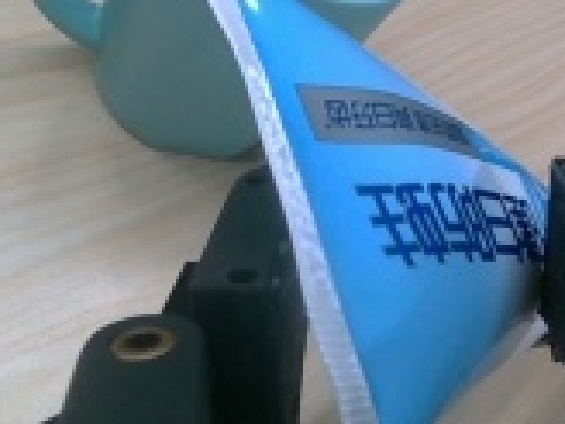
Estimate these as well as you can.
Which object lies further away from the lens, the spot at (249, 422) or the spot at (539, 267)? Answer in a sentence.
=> Of the two, the spot at (249, 422) and the spot at (539, 267), the farther is the spot at (539, 267).
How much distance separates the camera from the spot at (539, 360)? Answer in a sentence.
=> The range from the camera to the spot at (539, 360) is 310 mm.
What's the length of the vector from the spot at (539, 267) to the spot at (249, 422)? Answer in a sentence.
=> Measured point to point, the spot at (539, 267) and the spot at (249, 422) are 54 mm apart.
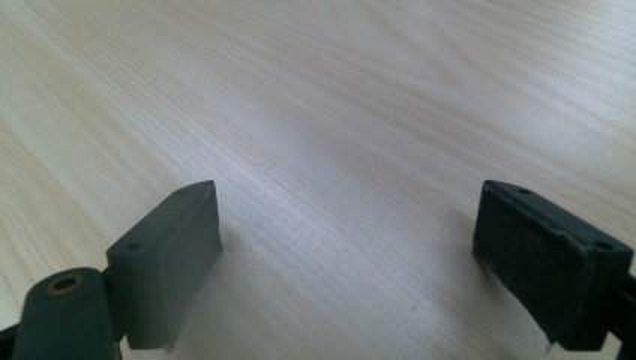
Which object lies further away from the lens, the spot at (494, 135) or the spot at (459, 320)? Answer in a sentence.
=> Of the two, the spot at (494, 135) and the spot at (459, 320), the farther is the spot at (494, 135).
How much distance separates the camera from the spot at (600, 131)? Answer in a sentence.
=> The range from the camera to the spot at (600, 131) is 121 mm.
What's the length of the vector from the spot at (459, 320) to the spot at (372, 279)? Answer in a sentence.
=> Measured point to point, the spot at (459, 320) and the spot at (372, 279) are 26 mm apart.
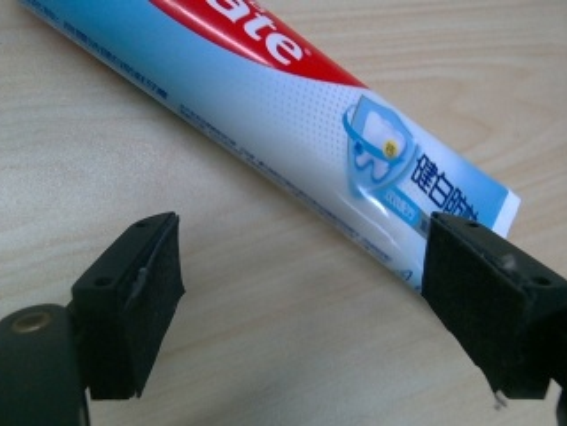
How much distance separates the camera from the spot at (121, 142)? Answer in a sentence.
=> The range from the camera to the spot at (121, 142) is 117 mm.
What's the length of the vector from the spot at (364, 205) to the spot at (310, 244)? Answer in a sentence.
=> Measured point to point, the spot at (364, 205) and the spot at (310, 244) are 27 mm apart.
